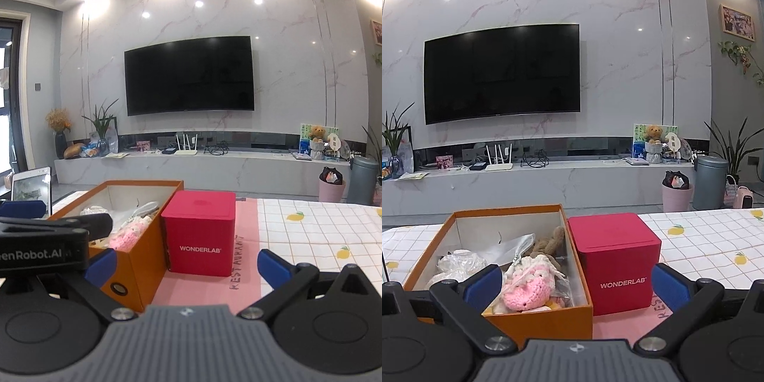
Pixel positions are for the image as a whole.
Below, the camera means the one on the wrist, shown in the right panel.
In the comparison between the red box at 623,285 and the spot at 580,53, the closer to the camera is the red box at 623,285.
The range from the camera to the spot at 664,189 is 1.59 metres.
Relative to the camera, the spot at 631,157 sits at a depth of 2.07 metres.
Measured from the camera, the spot at 468,148 is 1.94 metres away.
The range from the camera to the spot at 420,111 is 1.80 metres.
The distance from the camera to the spot at 612,112 is 1.95 metres.
Relative to the camera, the spot at 387,222 sits at a depth of 1.64 metres.
